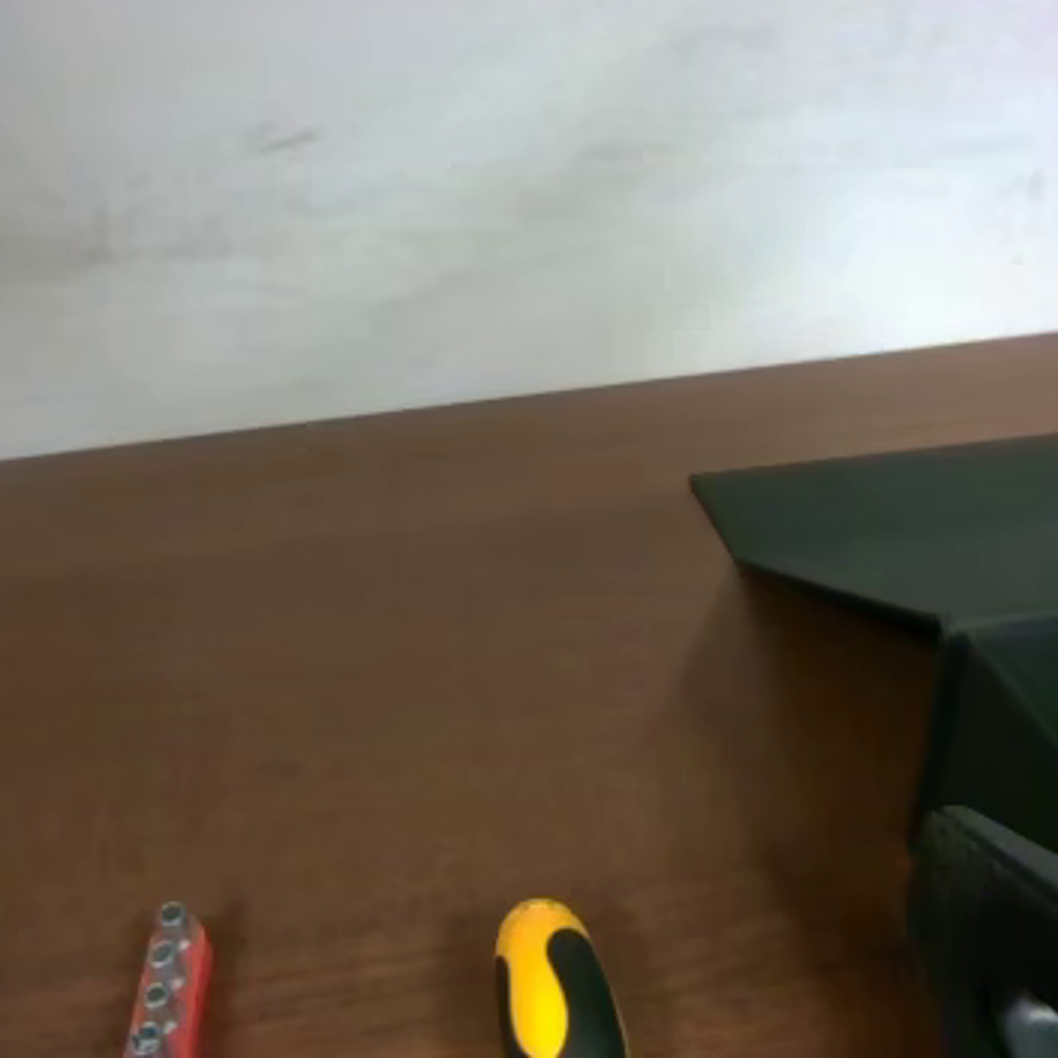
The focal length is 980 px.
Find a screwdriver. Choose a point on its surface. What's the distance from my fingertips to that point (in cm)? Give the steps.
Where the fingertips would meet: pixel (444, 865), depth ≈ 9.5 cm
Screwdriver: pixel (533, 984), depth ≈ 24.1 cm
Ahead = object depth - fingertip depth = 24.1 - 9.5 = 14.6 cm
Right of the fingertips ≈ 2.0 cm
Down from the fingertips ≈ 8.1 cm
Total distance = sqrt(ahead^2 + right^2 + down^2) = sqrt(14.6^2 + 2.0^2 + 8.1^2) = 16.8 cm
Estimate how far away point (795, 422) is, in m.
0.575
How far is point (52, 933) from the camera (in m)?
0.304
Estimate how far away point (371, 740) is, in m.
0.369
